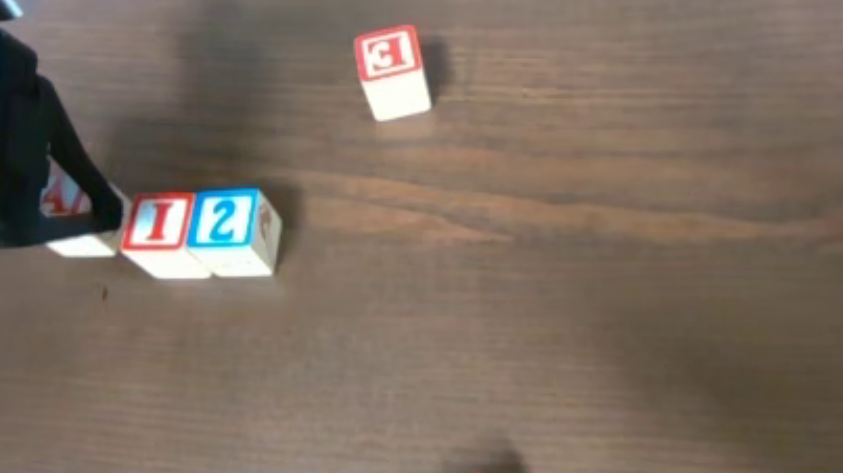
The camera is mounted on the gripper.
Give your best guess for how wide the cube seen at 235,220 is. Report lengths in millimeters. 39
